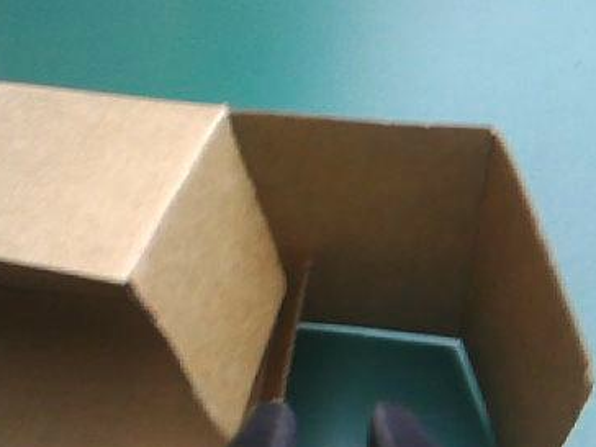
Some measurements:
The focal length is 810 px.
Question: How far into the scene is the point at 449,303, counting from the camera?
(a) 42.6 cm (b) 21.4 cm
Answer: (a)

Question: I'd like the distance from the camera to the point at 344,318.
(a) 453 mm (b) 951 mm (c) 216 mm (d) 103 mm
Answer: (a)

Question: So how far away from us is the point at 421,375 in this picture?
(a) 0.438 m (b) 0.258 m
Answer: (a)

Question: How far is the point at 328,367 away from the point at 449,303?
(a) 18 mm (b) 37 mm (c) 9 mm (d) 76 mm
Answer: (d)

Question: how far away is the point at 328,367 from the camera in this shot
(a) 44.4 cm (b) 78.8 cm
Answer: (a)

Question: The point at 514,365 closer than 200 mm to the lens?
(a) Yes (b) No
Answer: (b)

